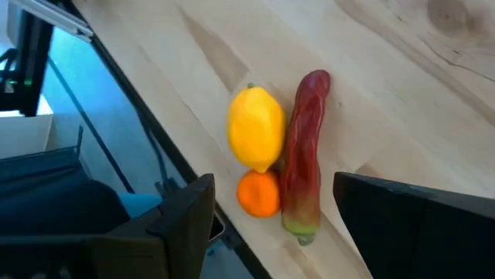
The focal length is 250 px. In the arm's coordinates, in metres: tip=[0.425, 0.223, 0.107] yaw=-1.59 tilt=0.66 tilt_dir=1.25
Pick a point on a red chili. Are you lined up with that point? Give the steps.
Red chili: at (305, 162)
Spot straight below the gripper: (347, 145)
Offset right in the picture ≈ -0.020 m
Offset up in the picture ≈ -0.009 m
Picture right, in the arm's axes = (cos(yaw), sin(yaw)) = (cos(-1.59), sin(-1.59)) = (-0.019, -1.000)
Picture up, in the arm's axes = (-sin(yaw), cos(yaw)) = (1.000, -0.019)
Move = offset right × picture right + offset up × picture up = -0.020 × (-0.019, -1.000) + (-0.009) × (1.000, -0.019) = (-0.009, 0.020) m
Goal = tip + move = (0.425, 0.223) + (-0.009, 0.020) = (0.416, 0.243) m
Distance to move = √((-0.009)² + 0.020²) = 0.022 m
Lined up (within 0.02 m)? 0.022 ≥ 0.02, so no
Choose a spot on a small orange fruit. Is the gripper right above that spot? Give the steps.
Small orange fruit: at (259, 193)
Spot straight below the gripper: (347, 145)
Offset right in the picture ≈ -0.058 m
Offset up in the picture ≈ -0.042 m
Picture right, in the arm's axes = (cos(yaw), sin(yaw)) = (cos(-1.59), sin(-1.59)) = (-0.019, -1.000)
Picture up, in the arm's axes = (-sin(yaw), cos(yaw)) = (1.000, -0.019)
Move = offset right × picture right + offset up × picture up = -0.058 × (-0.019, -1.000) + (-0.042) × (1.000, -0.019) = (-0.041, 0.059) m
Goal = tip + move = (0.425, 0.223) + (-0.041, 0.059) = (0.384, 0.282) m
Distance to move = √((-0.041)² + 0.059²) = 0.072 m
Lined up (within 0.02 m)? 0.072 ≥ 0.02, so no
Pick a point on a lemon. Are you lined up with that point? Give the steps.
Lemon: at (257, 136)
Spot straight below the gripper: (347, 145)
Offset right in the picture ≈ -0.052 m
Offset up in the picture ≈ 0.009 m
Picture right, in the arm's axes = (cos(yaw), sin(yaw)) = (cos(-1.59), sin(-1.59)) = (-0.019, -1.000)
Picture up, in the arm's axes = (-sin(yaw), cos(yaw)) = (1.000, -0.019)
Move = offset right × picture right + offset up × picture up = -0.052 × (-0.019, -1.000) + 0.009 × (1.000, -0.019) = (0.010, 0.052) m
Goal = tip + move = (0.425, 0.223) + (0.010, 0.052) = (0.435, 0.275) m
Distance to move = √(0.010² + 0.052²) = 0.053 m
Lined up (within 0.02 m)? 0.053 ≥ 0.02, so no
